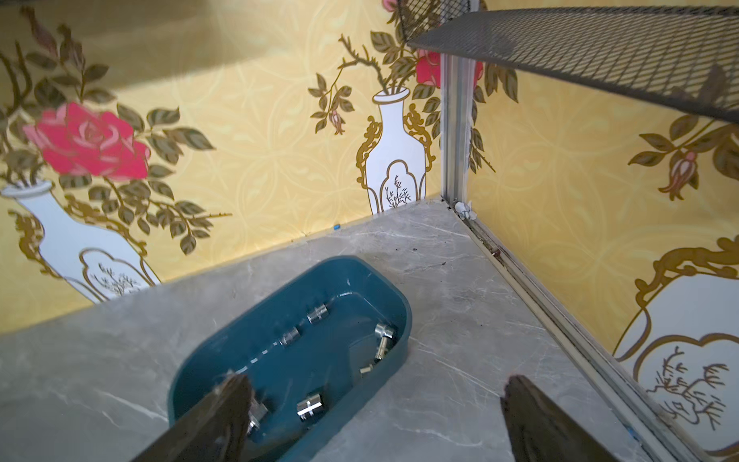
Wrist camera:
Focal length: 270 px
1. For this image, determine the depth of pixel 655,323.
approx. 276 mm
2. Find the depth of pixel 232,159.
approx. 442 mm
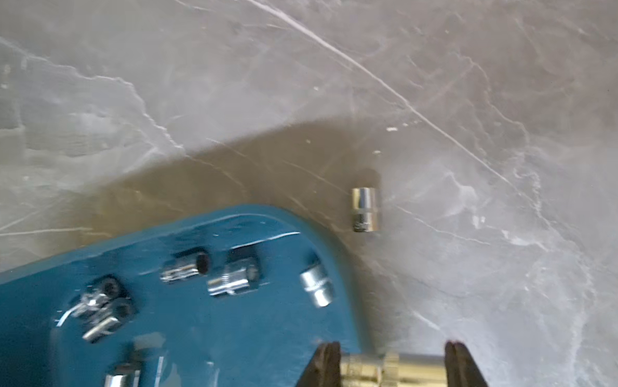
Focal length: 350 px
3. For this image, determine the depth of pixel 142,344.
approx. 281 mm
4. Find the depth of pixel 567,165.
approx. 190 mm
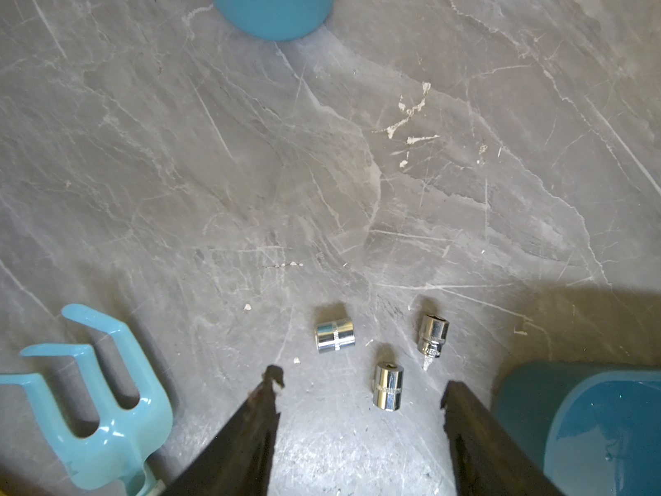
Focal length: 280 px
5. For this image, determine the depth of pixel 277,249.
approx. 207 mm
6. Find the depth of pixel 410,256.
approx. 214 mm
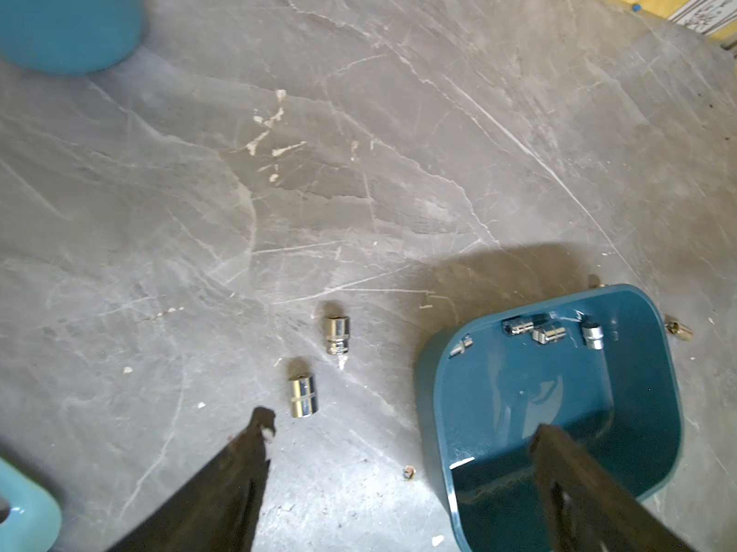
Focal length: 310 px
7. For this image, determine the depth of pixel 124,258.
approx. 222 mm
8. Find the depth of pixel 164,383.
approx. 221 mm
